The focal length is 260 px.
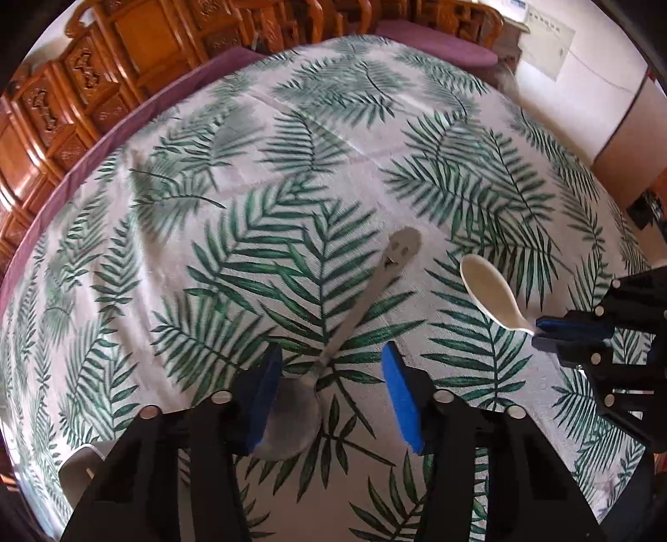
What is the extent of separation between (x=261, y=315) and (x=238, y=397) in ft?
0.252

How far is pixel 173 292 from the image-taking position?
160 millimetres

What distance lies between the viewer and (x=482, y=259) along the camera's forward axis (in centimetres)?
13.6

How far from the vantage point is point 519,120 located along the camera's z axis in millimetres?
217

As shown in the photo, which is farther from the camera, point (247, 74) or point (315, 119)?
point (247, 74)

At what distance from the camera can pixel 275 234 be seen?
170 mm

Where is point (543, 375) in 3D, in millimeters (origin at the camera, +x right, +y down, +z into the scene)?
(145, 63, 124)

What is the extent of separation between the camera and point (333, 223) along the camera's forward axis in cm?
17.0

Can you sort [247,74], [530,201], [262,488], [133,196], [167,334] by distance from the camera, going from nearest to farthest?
1. [262,488]
2. [167,334]
3. [530,201]
4. [133,196]
5. [247,74]

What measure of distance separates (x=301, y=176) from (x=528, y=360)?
0.699 ft

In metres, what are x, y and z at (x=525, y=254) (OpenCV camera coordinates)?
(0.147, -0.022, 0.154)

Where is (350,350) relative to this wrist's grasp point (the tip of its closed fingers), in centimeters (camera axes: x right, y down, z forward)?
(1.0, 0.3, 1.1)

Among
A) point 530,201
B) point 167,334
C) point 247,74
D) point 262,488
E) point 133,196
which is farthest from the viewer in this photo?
point 247,74

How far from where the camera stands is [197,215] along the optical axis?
182mm

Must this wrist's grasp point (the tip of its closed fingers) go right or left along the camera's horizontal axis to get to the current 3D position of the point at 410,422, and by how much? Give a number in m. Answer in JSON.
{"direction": "right", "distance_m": 0.027}

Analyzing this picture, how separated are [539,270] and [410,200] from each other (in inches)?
4.57

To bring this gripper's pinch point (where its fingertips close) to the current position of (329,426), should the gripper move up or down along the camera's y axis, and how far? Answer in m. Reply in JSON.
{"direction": "down", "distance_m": 0.045}

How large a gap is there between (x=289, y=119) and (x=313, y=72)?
0.127 metres

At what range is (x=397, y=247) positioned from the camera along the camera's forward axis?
0.529 ft

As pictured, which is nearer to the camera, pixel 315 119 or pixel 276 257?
pixel 276 257

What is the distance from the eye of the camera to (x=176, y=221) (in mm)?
182

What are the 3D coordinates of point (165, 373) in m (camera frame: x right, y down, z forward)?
(-0.114, 0.061, 0.140)

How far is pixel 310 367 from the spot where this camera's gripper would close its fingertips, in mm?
19

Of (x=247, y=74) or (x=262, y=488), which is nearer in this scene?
(x=262, y=488)

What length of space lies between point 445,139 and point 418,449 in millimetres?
243

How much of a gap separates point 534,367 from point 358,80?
34.5cm

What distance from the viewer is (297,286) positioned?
156mm
